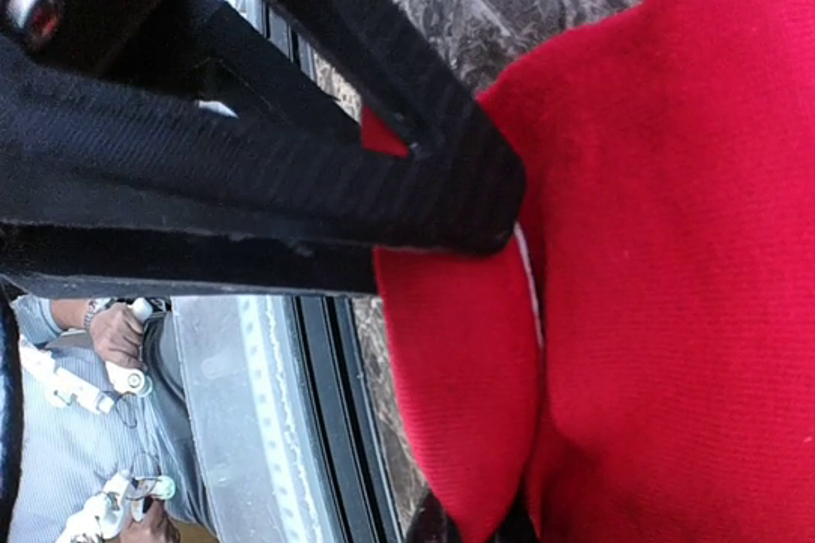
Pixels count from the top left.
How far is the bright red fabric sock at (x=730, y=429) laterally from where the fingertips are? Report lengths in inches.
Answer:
1.1 inches right
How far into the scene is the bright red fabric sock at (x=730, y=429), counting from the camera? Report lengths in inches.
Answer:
2.0 inches
